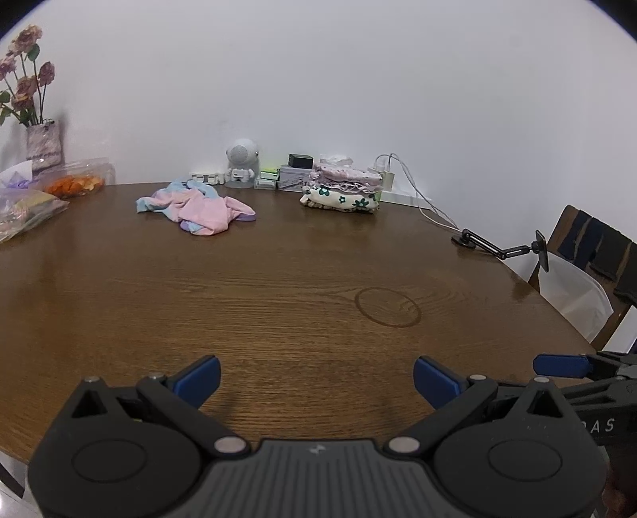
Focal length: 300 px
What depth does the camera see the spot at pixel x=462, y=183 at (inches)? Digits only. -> 33.1
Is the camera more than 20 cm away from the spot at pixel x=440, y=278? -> Yes.
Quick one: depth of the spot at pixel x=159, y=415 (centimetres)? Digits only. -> 7.1
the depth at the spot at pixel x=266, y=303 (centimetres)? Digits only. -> 30.3
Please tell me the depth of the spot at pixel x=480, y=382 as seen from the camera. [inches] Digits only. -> 3.3
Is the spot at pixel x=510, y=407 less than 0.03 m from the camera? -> No.
